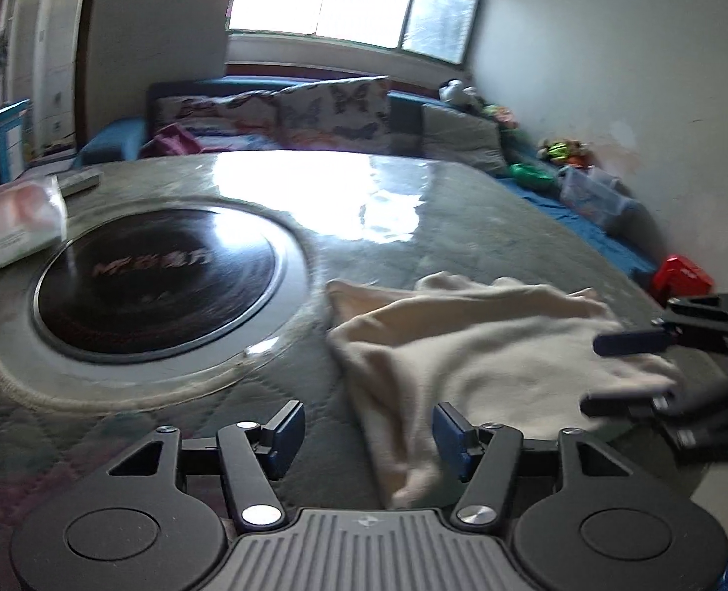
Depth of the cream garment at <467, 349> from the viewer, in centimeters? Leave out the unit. 22
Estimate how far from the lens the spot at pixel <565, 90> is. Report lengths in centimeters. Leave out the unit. 197
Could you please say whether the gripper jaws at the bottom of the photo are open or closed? They are open.
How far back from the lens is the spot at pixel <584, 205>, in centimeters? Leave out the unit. 180
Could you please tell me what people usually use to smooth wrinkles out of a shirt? An iron
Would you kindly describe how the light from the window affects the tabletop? It makes a bright, washed-out glare on the far part of the tabletop.
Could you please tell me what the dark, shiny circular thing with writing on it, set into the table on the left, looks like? It looks like a built-in cooktop with a black glass surface.
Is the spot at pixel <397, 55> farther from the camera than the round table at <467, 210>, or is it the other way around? spot at pixel <397, 55>
